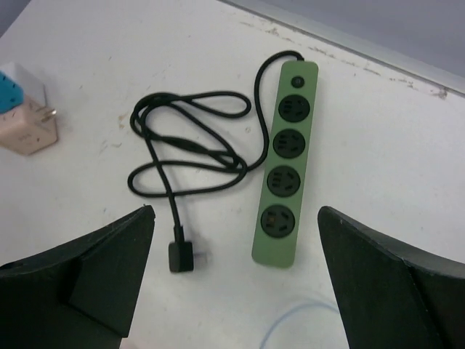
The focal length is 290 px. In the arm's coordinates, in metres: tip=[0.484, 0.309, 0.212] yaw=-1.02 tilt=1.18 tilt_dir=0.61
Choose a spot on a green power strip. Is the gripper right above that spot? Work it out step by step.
Green power strip: at (275, 240)
Going straight down, the gripper lands at: (260, 241)
Error right in the image ~ 0.016 m
Error up in the image ~ 0.001 m
Image right, in the arm's axes = (cos(yaw), sin(yaw)) = (cos(-1.02), sin(-1.02)) = (0.523, -0.852)
Image up, in the arm's axes = (-sin(yaw), cos(yaw)) = (0.852, 0.523)
Move = error right * image right + error up * image up = 0.016 * (0.523, -0.852) + 0.001 * (0.852, 0.523) = (0.009, -0.013) m
Goal = tip + move = (0.484, 0.309) + (0.009, -0.013) = (0.493, 0.296) m
Length of the move = sqrt(0.009**2 + (-0.013)**2) = 0.016 m
Lined up (within 0.02 m)? 0.016 < 0.02, so yes
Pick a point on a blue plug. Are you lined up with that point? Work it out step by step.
Blue plug: at (11, 94)
Going straight down, the gripper lands at: (260, 241)
Error right in the image ~ -0.299 m
Error up in the image ~ 0.176 m
Image right, in the arm's axes = (cos(yaw), sin(yaw)) = (cos(-1.02), sin(-1.02)) = (0.523, -0.852)
Image up, in the arm's axes = (-sin(yaw), cos(yaw)) = (0.852, 0.523)
Move = error right * image right + error up * image up = -0.299 * (0.523, -0.852) + 0.176 * (0.852, 0.523) = (-0.006, 0.347) m
Goal = tip + move = (0.484, 0.309) + (-0.006, 0.347) = (0.478, 0.656) m
Length of the move = sqrt((-0.006)**2 + 0.347**2) = 0.347 m
Lined up (within 0.02 m)? 0.347 >= 0.02, so no
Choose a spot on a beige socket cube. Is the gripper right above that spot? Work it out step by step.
Beige socket cube: at (27, 126)
Going straight down, the gripper lands at: (260, 241)
Error right in the image ~ -0.292 m
Error up in the image ~ 0.143 m
Image right, in the arm's axes = (cos(yaw), sin(yaw)) = (cos(-1.02), sin(-1.02)) = (0.523, -0.852)
Image up, in the arm's axes = (-sin(yaw), cos(yaw)) = (0.852, 0.523)
Move = error right * image right + error up * image up = -0.292 * (0.523, -0.852) + 0.143 * (0.852, 0.523) = (-0.031, 0.324) m
Goal = tip + move = (0.484, 0.309) + (-0.031, 0.324) = (0.453, 0.633) m
Length of the move = sqrt((-0.031)**2 + 0.324**2) = 0.325 m
Lined up (within 0.02 m)? 0.325 >= 0.02, so no
